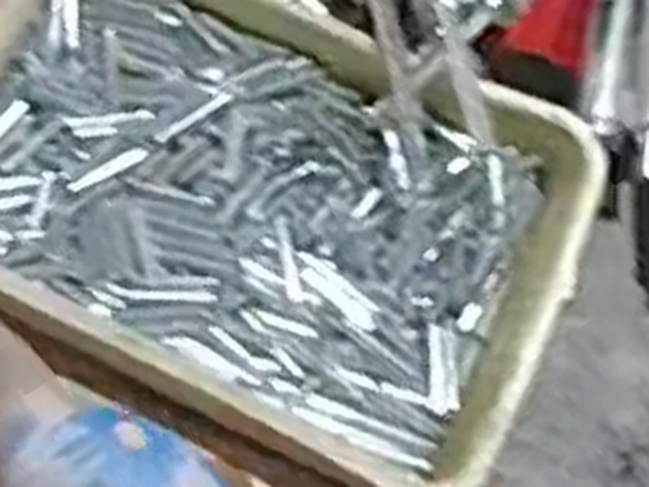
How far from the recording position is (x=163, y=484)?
284 mm

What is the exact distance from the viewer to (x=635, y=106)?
1.509ft

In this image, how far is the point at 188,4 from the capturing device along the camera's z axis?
1.523 feet

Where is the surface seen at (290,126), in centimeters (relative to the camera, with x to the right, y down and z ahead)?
(-1.1, -3.9, 45.0)

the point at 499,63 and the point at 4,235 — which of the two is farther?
the point at 499,63

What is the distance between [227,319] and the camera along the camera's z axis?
0.43 m

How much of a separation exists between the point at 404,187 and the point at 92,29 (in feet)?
0.39

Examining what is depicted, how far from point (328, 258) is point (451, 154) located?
0.178 ft

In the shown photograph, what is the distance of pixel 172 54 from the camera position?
45.6 cm

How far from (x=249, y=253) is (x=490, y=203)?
0.266ft

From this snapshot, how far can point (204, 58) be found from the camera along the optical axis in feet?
1.50

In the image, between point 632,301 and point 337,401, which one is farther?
point 632,301

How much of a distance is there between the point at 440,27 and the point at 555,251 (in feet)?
0.26

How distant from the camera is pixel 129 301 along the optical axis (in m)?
0.42

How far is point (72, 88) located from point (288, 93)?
0.07 metres

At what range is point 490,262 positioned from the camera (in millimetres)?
451

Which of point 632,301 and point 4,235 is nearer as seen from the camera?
point 4,235

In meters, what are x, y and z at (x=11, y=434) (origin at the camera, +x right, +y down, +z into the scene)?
(-0.065, 0.040, 0.279)

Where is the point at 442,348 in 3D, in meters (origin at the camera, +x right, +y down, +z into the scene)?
(0.037, 0.033, 0.443)

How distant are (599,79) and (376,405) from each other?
0.13 meters

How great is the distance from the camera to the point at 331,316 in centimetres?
44.0
